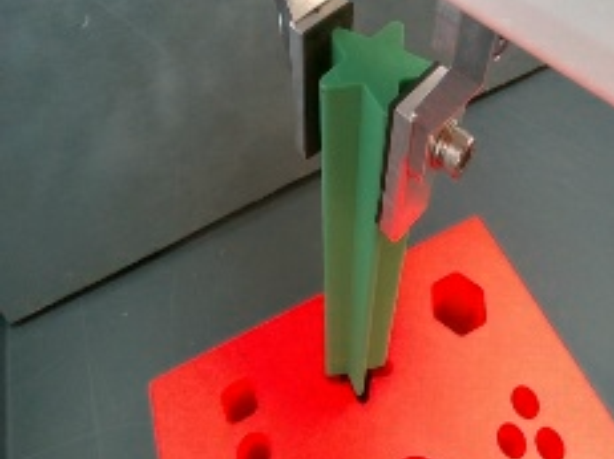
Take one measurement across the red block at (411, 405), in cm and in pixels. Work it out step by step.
Actual size ≈ 25.3 cm
Edge pixels: (152, 405), (602, 405)
Size in the image = 602 − 152 = 450 px
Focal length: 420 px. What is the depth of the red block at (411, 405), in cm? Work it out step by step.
Distance from the camera = focal length × actual size / size in the image = 420 × 25.3 / 450 = 23.6 cm
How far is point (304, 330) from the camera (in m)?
0.257
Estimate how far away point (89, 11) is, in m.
0.307
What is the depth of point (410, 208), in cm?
13.1
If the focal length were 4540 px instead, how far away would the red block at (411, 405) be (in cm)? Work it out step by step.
Distance from the camera = focal length × actual size / size in the image = 4540 × 25.3 / 450 = 255.2 cm
